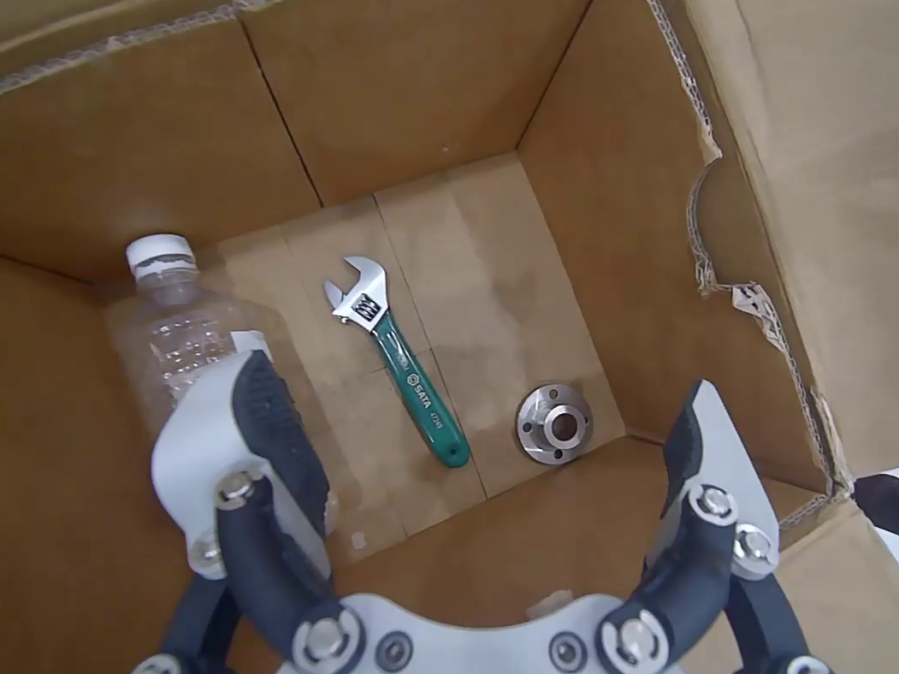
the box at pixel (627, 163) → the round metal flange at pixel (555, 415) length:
15.2 centimeters
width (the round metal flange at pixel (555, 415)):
5.1 centimeters
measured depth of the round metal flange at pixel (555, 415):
27.0 centimeters
